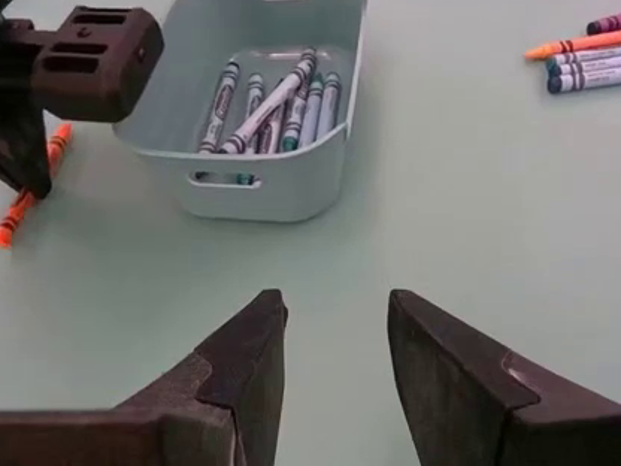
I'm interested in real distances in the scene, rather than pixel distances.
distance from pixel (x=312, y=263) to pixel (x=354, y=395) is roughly 62 mm
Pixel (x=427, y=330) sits 83 mm from the camera.
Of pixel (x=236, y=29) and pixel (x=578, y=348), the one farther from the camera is pixel (x=236, y=29).
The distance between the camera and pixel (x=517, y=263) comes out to 210 mm.
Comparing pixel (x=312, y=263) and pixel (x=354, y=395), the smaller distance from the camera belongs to pixel (x=354, y=395).
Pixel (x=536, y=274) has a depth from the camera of 206 mm.
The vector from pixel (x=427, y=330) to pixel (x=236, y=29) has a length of 265 mm.
